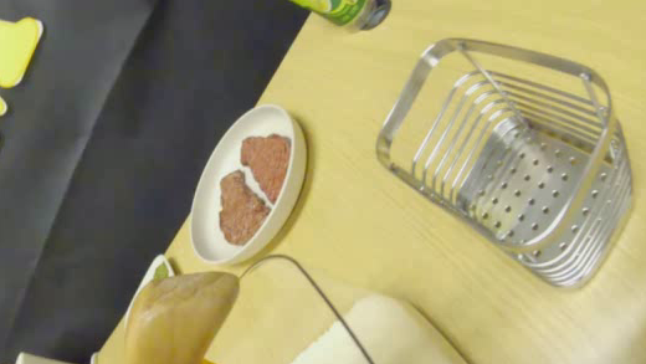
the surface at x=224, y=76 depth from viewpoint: 68.0 cm
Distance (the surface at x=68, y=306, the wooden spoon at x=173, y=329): 76.6 cm
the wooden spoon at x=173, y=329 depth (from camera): 9.0 cm
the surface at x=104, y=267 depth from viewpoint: 67.0 cm
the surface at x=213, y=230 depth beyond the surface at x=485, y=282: 25.5 cm
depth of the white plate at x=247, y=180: 48.7 cm
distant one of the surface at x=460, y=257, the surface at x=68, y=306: the surface at x=68, y=306
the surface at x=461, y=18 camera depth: 33.8 cm
